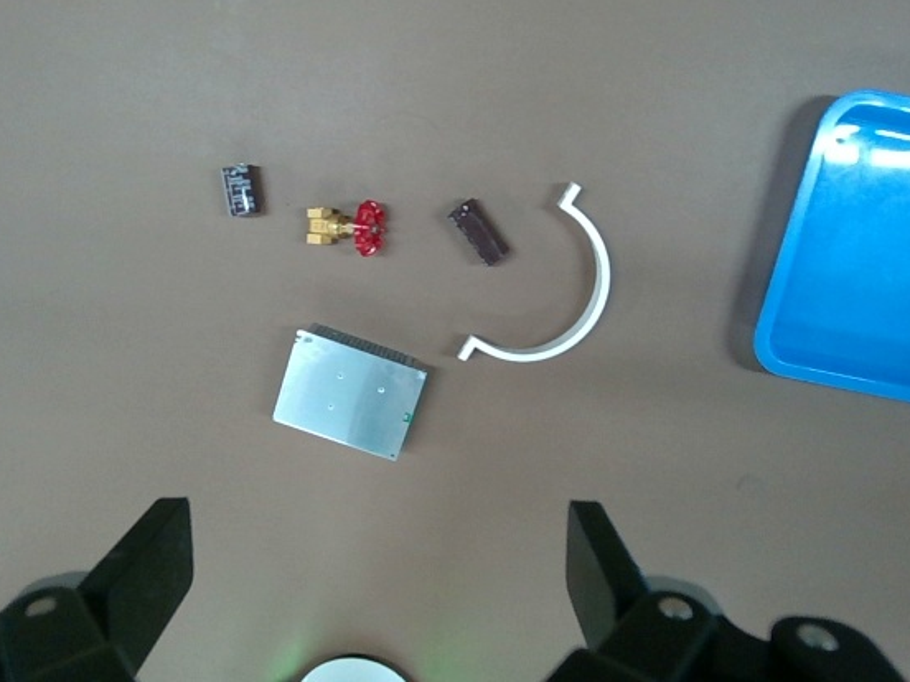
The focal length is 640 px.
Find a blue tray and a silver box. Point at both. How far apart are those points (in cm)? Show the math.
Blue tray: pixel (851, 312), depth ≈ 61.2 cm
Silver box: pixel (350, 392), depth ≈ 62.1 cm
Gap in the image plane ≈ 49.1 cm
Depth gap = 62.1 - 61.2 = 0.9 cm
Distance = sqrt(gap in the image plane^2 + depth gap^2) = sqrt(49.1^2 + 0.9^2) = 49.1 cm
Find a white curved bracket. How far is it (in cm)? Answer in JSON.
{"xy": [548, 351], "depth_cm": 61.6}
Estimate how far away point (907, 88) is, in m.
0.573
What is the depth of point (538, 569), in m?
0.684
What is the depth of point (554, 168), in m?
0.604
